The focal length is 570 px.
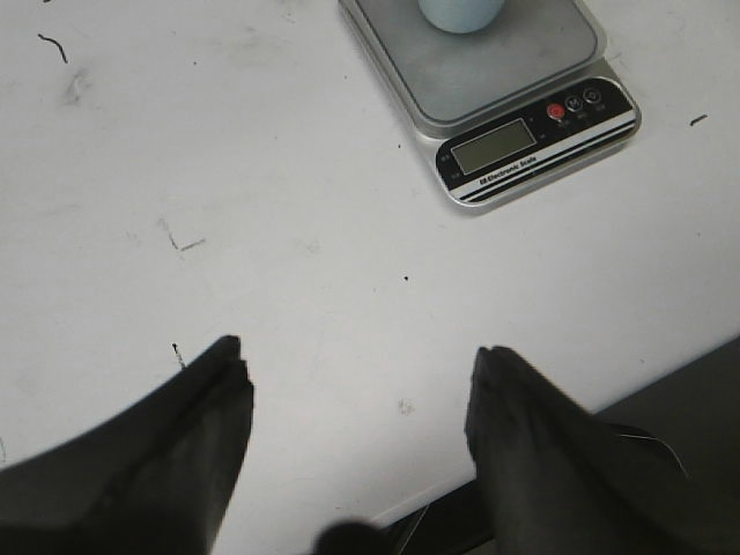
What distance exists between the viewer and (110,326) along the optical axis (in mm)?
360

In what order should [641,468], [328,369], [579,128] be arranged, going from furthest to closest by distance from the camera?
[579,128] > [328,369] > [641,468]

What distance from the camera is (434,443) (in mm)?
338

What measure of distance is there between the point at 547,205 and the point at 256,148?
0.20 meters

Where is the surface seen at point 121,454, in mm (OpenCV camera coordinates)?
(-32, 26, 74)

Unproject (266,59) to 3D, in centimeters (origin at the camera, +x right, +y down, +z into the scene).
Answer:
(-7.7, -14.2, 42.1)

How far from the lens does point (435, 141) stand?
377mm

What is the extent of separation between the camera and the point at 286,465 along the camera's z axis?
0.33 metres

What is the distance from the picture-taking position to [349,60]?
0.42m

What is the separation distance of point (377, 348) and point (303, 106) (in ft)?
0.59

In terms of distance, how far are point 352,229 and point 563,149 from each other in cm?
15.0

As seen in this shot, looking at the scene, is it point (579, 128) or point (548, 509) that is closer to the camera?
point (548, 509)

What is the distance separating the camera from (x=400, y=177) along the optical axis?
39.2 centimetres

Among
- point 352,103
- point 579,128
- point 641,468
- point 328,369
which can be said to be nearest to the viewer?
point 641,468

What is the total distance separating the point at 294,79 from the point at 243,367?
339 mm

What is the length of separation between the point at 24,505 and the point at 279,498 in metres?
0.29

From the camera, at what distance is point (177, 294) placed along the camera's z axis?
0.37m

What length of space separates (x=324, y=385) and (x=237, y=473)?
23.6 cm

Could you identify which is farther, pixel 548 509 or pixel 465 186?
pixel 465 186

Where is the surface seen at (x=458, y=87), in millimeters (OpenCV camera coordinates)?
(57, -108, 372)

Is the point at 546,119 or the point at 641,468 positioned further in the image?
the point at 546,119

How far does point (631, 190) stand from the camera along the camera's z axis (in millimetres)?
388

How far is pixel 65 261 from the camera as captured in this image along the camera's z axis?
0.37 metres
